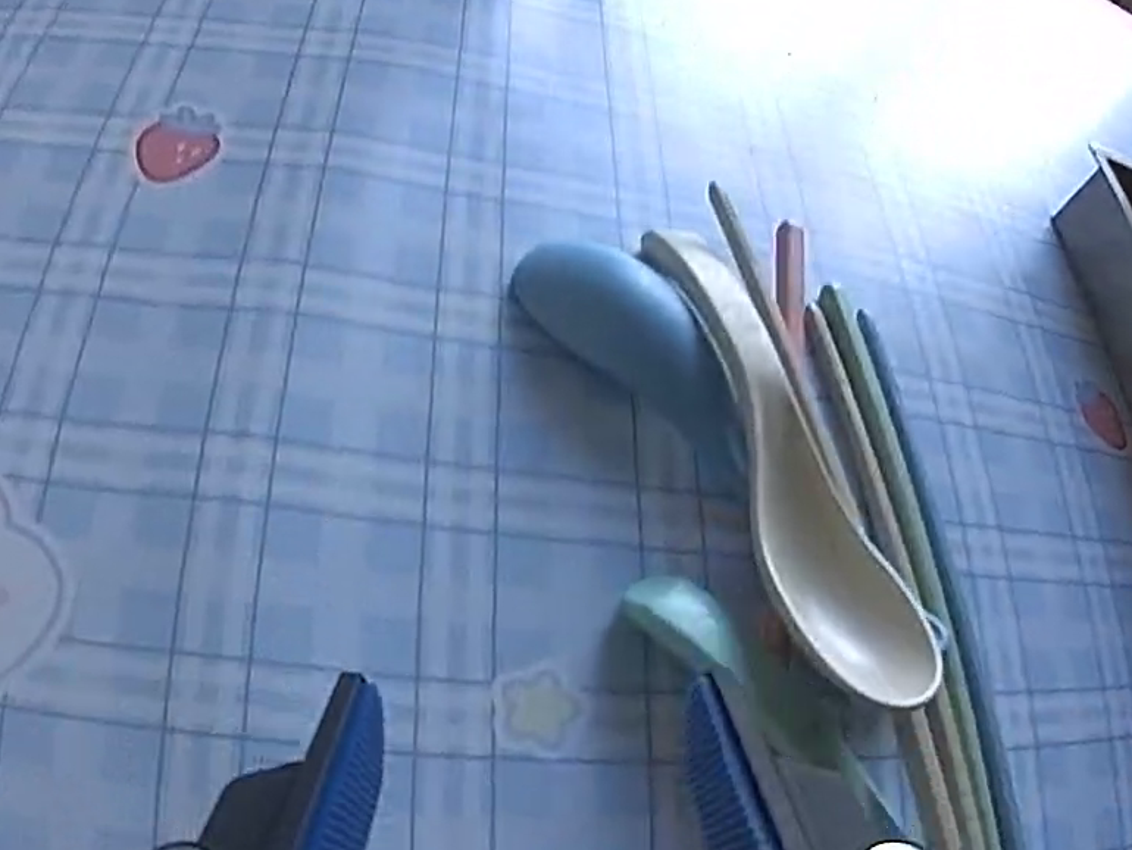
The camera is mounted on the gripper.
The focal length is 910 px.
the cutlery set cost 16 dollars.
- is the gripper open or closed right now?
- the gripper is open.
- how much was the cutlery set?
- 16 dollars
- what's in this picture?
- a gripper is over a blue checked tablecloth with a pile of colourful spoons and chopsticks and part of a metallic container at the right edge.
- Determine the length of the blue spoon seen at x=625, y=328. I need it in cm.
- Around 6.7 cm.
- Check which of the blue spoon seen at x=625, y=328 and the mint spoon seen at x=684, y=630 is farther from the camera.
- The blue spoon.
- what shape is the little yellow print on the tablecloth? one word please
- star
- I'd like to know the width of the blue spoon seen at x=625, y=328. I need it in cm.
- Around 2.8 cm.
